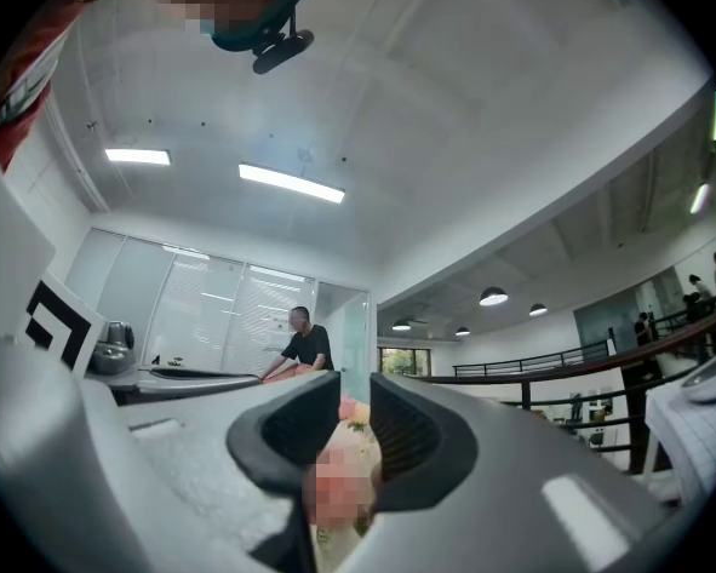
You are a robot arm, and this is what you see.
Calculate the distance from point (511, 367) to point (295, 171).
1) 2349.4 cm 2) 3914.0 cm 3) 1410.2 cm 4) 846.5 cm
4) 846.5 cm
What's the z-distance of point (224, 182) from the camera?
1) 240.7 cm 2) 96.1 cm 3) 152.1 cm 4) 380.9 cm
1) 240.7 cm
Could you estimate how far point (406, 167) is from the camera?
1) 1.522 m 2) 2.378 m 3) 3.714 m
2) 2.378 m
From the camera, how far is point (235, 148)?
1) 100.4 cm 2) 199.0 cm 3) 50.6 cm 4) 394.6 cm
2) 199.0 cm
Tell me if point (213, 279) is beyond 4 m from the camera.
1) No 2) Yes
1) No
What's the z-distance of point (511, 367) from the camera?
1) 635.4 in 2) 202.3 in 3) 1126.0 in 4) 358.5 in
2) 202.3 in
